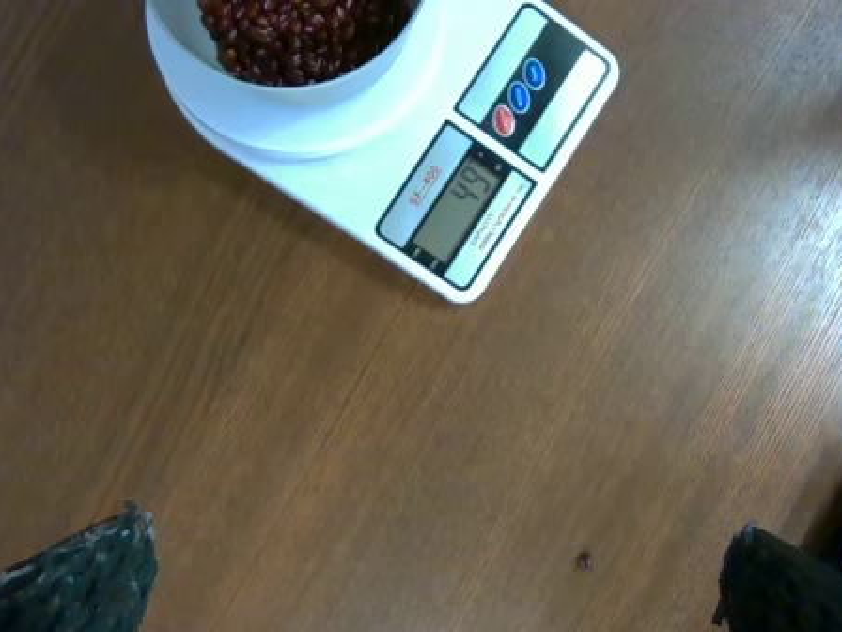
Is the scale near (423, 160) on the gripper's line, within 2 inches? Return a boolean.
True
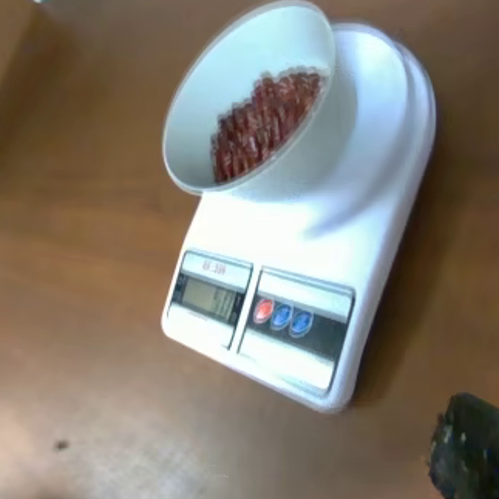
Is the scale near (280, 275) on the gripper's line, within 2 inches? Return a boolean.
False
